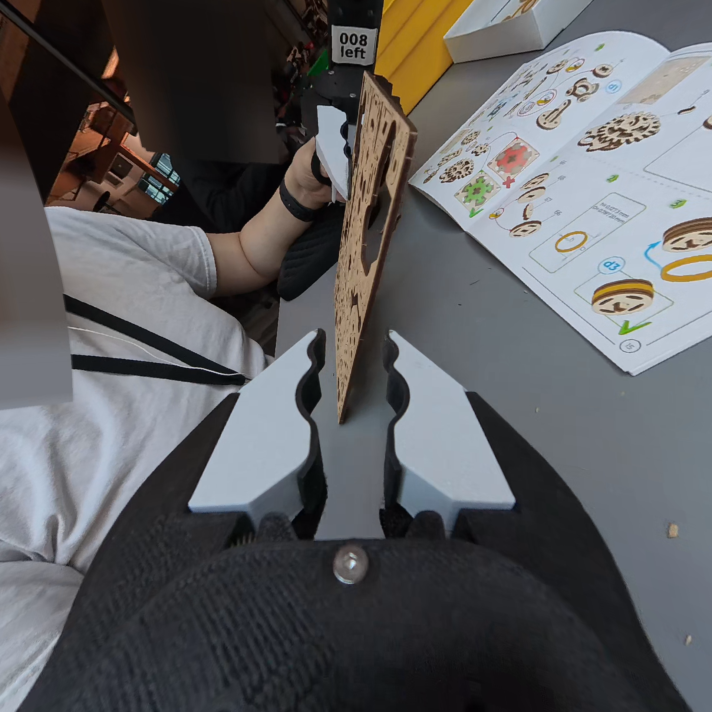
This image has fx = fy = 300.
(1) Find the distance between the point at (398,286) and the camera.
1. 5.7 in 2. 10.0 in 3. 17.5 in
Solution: 2.
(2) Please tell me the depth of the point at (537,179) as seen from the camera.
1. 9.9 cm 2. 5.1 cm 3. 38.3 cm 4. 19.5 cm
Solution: 4.
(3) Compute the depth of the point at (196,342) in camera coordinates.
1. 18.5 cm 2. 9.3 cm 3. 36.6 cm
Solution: 3.
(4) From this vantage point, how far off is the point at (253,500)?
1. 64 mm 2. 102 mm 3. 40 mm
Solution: 1.
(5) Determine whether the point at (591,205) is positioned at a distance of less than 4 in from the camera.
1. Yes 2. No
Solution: 2.
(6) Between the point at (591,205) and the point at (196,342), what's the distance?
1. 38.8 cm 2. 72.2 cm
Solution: 1.
